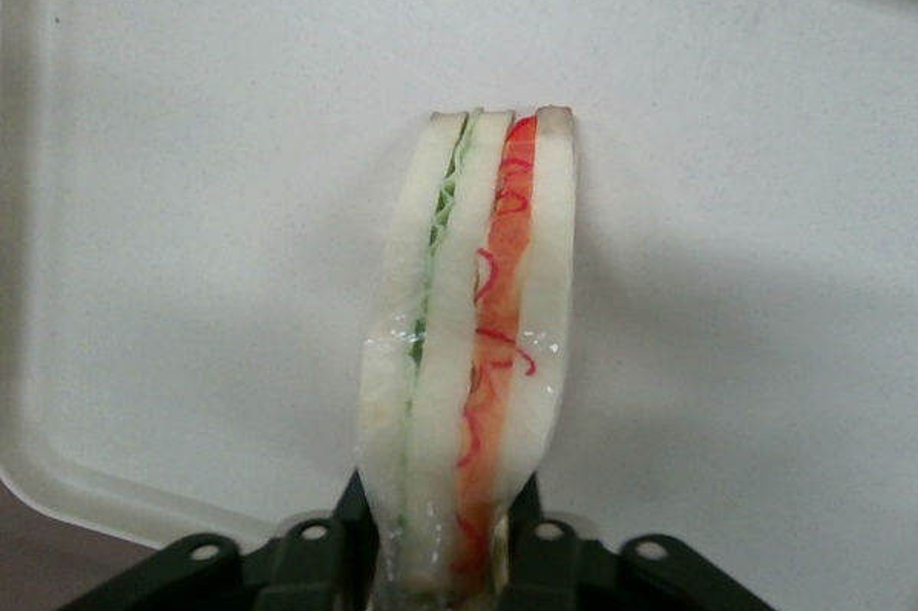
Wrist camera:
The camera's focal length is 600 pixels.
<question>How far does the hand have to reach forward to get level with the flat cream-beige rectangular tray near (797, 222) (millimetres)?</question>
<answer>39 millimetres</answer>
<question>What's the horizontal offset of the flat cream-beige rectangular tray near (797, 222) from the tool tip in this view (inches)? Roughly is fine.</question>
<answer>right 4 inches</answer>
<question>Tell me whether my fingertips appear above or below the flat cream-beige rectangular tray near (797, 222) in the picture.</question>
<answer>below</answer>
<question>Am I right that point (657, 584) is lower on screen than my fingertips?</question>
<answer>yes</answer>
